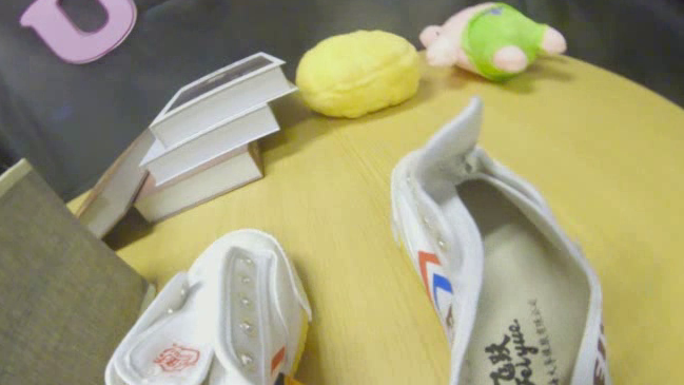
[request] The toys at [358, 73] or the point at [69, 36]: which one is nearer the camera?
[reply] toys at [358, 73]
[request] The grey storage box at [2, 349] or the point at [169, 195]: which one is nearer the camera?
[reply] grey storage box at [2, 349]
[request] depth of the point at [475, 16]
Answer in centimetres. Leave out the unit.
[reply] 37.5
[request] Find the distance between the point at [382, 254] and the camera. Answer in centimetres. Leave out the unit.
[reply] 24.0
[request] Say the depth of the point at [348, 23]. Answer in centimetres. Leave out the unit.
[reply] 72.5
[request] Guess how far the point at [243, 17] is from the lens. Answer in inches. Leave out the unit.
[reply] 27.1
